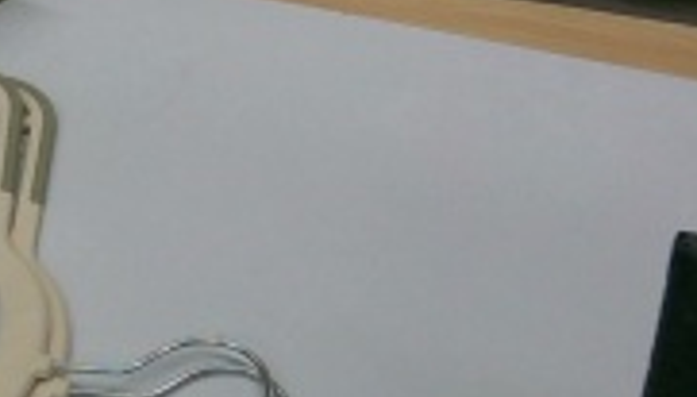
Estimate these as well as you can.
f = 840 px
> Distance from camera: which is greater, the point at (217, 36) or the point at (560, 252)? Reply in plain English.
In terms of distance to the camera, between the point at (217, 36) and the point at (560, 252) the larger belongs to the point at (217, 36).
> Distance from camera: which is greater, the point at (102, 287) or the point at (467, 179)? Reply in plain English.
In terms of distance to the camera, between the point at (102, 287) and the point at (467, 179) the larger belongs to the point at (467, 179).
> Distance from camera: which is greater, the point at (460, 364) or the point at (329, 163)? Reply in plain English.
In terms of distance to the camera, between the point at (460, 364) and the point at (329, 163) the larger belongs to the point at (329, 163).
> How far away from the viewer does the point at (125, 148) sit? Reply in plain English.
Relative to the camera, the point at (125, 148) sits at a depth of 39.1 centimeters.
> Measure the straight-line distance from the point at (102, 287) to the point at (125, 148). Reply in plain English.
The actual distance between the point at (102, 287) and the point at (125, 148) is close to 9.6 centimeters.
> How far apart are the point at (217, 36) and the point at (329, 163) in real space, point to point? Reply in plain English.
The segment joining the point at (217, 36) and the point at (329, 163) has a length of 14.3 centimeters.
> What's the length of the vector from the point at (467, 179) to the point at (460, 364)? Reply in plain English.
The Euclidean distance from the point at (467, 179) to the point at (460, 364) measures 10.3 centimeters.
